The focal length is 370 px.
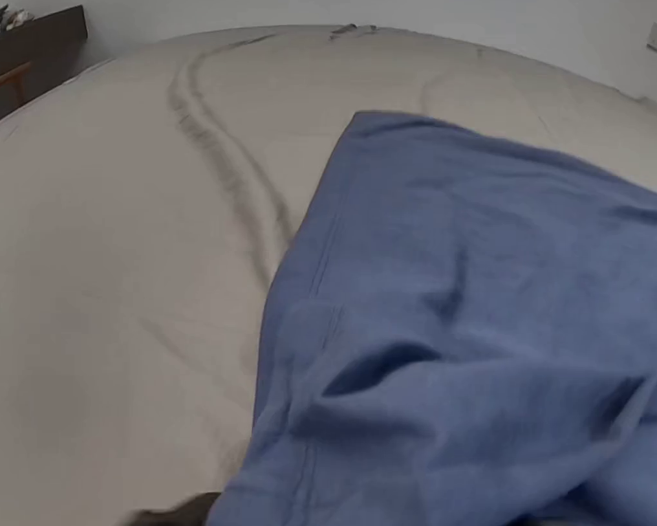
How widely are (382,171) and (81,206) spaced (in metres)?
0.228

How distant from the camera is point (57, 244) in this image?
19.5 cm

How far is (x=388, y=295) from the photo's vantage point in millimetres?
182

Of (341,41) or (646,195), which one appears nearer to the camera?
(646,195)

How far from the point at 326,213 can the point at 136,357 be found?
0.135m

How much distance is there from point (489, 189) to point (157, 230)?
240 mm

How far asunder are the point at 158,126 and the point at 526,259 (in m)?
0.346

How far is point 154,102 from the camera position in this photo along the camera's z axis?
410 millimetres

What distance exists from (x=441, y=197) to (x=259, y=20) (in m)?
1.099

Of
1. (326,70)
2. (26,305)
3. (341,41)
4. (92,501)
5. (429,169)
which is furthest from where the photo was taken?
(341,41)

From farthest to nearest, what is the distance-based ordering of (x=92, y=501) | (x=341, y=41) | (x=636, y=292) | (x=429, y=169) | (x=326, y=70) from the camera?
(x=341, y=41) > (x=326, y=70) > (x=429, y=169) > (x=636, y=292) > (x=92, y=501)

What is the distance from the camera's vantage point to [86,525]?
82 mm

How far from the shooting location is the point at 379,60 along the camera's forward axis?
56.5 cm

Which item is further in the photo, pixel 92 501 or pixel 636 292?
pixel 636 292

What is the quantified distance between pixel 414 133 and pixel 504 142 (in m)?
0.099

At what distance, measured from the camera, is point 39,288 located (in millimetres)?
166

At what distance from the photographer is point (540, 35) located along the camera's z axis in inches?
35.59

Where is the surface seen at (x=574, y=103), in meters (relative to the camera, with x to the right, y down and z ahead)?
(0.415, -0.302, 0.519)

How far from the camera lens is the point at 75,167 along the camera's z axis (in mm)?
281

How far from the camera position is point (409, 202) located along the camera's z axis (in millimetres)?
255

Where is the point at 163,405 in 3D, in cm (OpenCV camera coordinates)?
(-6.0, 4.9, 11.7)

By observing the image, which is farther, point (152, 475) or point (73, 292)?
point (73, 292)

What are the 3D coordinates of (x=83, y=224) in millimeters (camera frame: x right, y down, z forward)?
(-158, -32, 208)
